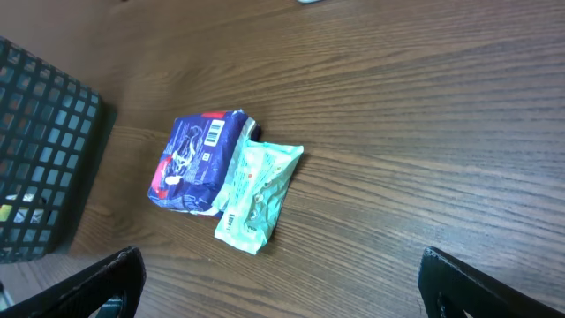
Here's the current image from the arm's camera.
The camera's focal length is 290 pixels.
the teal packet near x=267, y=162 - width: 6 centimetres
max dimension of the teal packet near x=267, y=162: 12 centimetres
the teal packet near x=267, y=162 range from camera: 32 centimetres
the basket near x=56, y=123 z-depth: 53 centimetres
